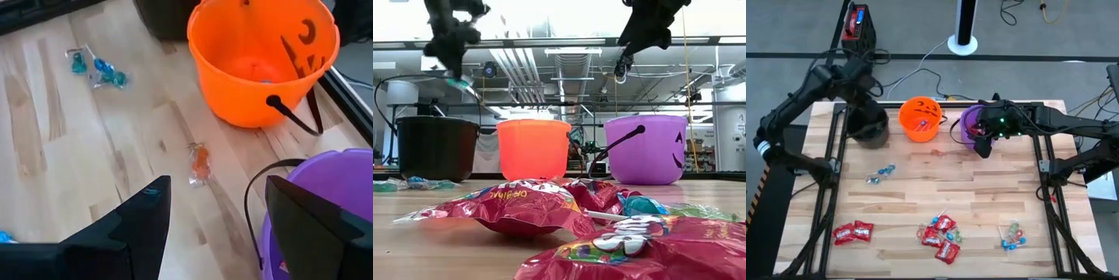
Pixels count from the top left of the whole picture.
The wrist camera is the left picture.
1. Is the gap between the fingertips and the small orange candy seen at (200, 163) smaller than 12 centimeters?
No
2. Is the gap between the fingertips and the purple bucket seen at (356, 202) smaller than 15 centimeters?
No
